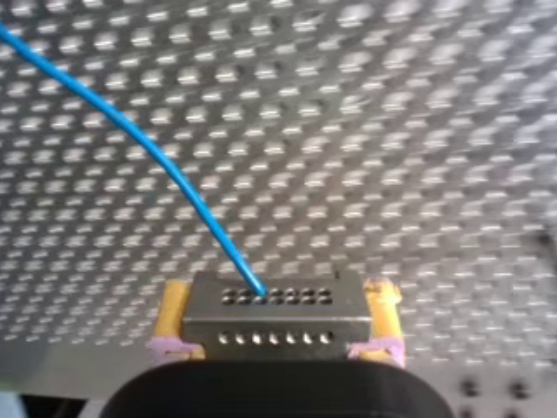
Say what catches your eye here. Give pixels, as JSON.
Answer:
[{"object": "small metal connector", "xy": [275, 305]}, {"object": "blue cable", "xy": [136, 131]}]

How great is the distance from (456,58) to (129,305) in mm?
259

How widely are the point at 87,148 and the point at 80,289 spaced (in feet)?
0.376

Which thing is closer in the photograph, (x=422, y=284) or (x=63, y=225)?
(x=422, y=284)

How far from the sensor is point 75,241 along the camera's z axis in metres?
0.339

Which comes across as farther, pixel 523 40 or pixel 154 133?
pixel 154 133

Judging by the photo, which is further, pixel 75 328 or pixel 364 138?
pixel 75 328

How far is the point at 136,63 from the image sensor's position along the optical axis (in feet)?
0.871

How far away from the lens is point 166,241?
12.80 inches

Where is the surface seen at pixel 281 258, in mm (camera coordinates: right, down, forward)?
(2, 30, 314)

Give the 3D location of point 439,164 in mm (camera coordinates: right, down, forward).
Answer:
(80, -22, 264)

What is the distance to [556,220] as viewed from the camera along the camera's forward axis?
268 mm

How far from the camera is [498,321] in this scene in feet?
1.010

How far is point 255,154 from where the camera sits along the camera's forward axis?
281 millimetres

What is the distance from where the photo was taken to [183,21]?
250mm

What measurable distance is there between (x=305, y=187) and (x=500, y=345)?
15.5cm

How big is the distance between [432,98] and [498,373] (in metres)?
0.188

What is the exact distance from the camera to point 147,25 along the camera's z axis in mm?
255
